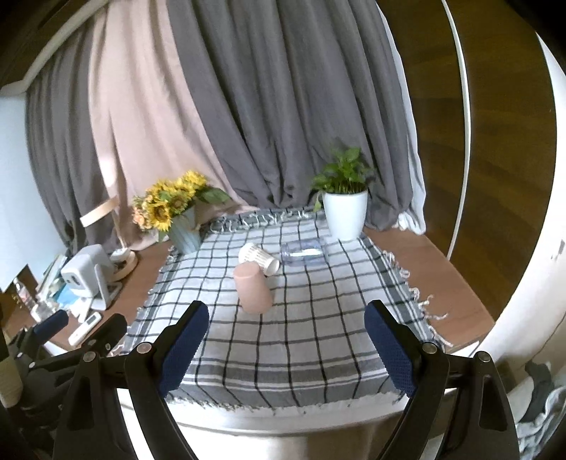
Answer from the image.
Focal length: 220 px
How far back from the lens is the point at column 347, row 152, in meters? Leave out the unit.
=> 0.597
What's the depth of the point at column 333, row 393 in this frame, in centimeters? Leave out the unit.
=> 33.2
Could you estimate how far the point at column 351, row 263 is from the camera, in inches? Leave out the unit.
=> 22.2
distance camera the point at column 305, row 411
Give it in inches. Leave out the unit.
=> 16.0
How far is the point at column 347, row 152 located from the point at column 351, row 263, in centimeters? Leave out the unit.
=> 33.0
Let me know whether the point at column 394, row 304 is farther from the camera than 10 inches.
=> Yes
